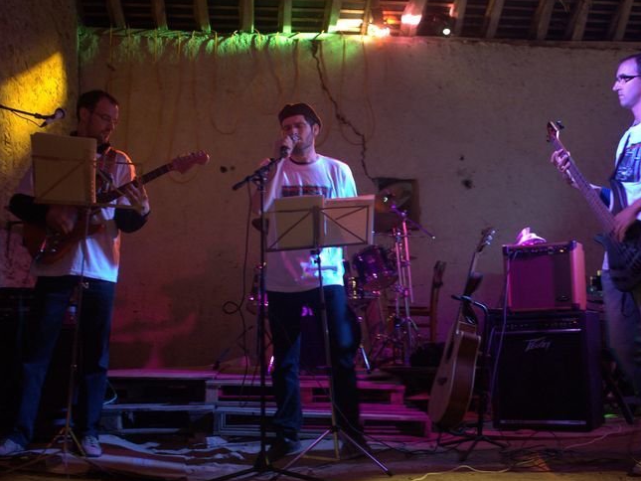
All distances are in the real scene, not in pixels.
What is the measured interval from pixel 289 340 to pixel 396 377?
6.16 ft

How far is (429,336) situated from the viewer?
715 centimetres

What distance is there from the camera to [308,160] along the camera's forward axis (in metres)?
4.38

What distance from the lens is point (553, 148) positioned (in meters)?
7.89

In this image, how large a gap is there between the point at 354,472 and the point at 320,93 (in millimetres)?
5044

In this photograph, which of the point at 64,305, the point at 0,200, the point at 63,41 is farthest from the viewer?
the point at 63,41

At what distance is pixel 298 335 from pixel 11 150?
3.32 m

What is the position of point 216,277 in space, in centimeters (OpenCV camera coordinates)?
(-115, 41, 756)

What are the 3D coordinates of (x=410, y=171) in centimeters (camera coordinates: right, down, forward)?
(104, -80, 781)

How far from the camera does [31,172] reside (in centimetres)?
411

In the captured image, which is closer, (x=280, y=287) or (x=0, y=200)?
(x=280, y=287)

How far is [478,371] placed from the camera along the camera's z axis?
5.75 m

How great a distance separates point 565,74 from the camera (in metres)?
7.97

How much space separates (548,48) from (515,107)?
0.85 meters

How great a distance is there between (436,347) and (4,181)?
3993 millimetres

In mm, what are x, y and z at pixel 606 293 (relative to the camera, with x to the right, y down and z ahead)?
(1606, 298, 3754)

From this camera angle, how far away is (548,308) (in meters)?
5.00

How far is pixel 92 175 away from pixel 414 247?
467 centimetres

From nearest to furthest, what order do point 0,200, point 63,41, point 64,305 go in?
point 64,305
point 0,200
point 63,41

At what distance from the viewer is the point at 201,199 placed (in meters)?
7.69

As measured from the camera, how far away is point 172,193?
7668mm

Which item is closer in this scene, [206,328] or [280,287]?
[280,287]

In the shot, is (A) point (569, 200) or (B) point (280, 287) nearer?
(B) point (280, 287)
